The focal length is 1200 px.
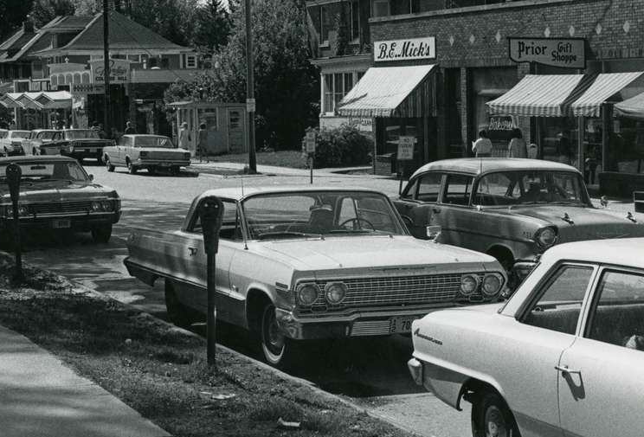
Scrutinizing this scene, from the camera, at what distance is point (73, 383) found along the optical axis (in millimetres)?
8681

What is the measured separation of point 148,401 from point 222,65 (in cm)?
5046

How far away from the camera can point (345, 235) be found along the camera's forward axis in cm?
1044

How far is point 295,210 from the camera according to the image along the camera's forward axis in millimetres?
10516

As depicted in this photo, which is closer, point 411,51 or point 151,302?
point 151,302

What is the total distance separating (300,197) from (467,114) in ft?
89.8

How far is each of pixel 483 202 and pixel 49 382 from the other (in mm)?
6252

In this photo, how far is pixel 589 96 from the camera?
29952mm

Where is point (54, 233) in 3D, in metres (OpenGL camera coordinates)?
(-4.60, -0.25, -20.83)

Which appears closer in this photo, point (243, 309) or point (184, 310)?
point (243, 309)

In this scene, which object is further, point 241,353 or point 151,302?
point 151,302

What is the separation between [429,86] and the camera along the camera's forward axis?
38849 millimetres

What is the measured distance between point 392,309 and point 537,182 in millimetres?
4903

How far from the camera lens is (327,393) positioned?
8.69m

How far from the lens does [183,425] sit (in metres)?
7.57

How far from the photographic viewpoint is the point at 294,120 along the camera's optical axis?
188 feet

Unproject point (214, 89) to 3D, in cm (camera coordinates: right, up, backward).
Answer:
(-517, 619, -5782)

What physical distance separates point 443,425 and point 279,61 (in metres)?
50.1

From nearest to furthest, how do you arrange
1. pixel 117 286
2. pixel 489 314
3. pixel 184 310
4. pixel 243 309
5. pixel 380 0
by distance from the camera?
pixel 489 314
pixel 243 309
pixel 184 310
pixel 117 286
pixel 380 0

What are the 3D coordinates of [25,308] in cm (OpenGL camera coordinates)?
(-306, -93, -1250)

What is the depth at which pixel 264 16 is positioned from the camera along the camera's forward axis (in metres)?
63.3

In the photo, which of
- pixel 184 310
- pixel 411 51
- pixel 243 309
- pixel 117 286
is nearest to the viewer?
pixel 243 309

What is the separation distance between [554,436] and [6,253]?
1326 cm
